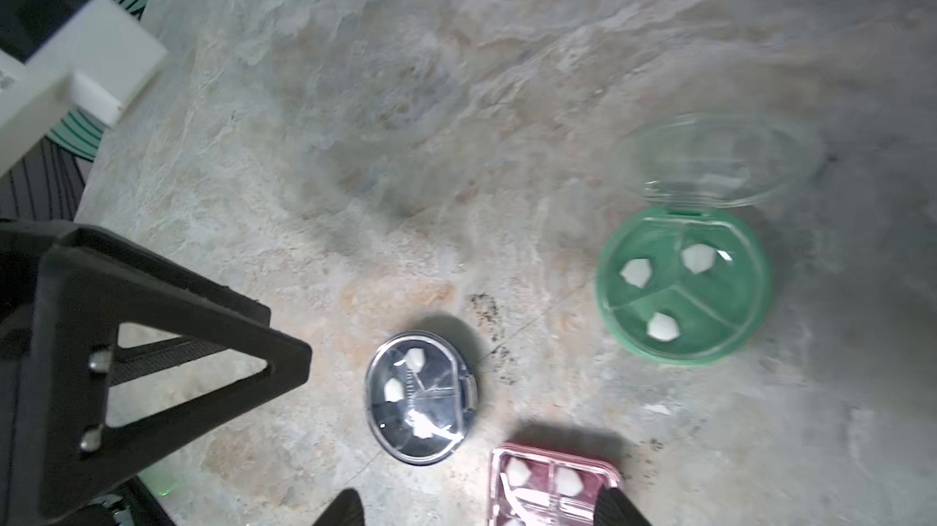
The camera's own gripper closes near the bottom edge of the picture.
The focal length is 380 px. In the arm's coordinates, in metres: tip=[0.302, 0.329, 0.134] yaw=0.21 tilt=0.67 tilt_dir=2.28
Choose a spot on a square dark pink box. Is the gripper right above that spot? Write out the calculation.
Square dark pink box: at (540, 522)
Where the gripper would land: (549, 415)
Offset right in the image ~ -0.003 m
Offset up in the image ~ -0.048 m
Image right, in the arm's axes = (cos(yaw), sin(yaw)) = (cos(0.21), sin(0.21)) = (0.978, 0.208)
Image up, in the arm's axes = (-sin(yaw), cos(yaw)) = (-0.208, 0.978)
Move = offset right * image right + offset up * image up = -0.003 * (0.978, 0.208) + (-0.048) * (-0.208, 0.978) = (0.007, -0.048) m
Goal = tip + move = (0.302, 0.329) + (0.007, -0.048) = (0.309, 0.281) m
Length of the move = sqrt(0.007**2 + (-0.048)**2) = 0.049 m
Lined up (within 0.02 m)? 0.049 >= 0.02, so no
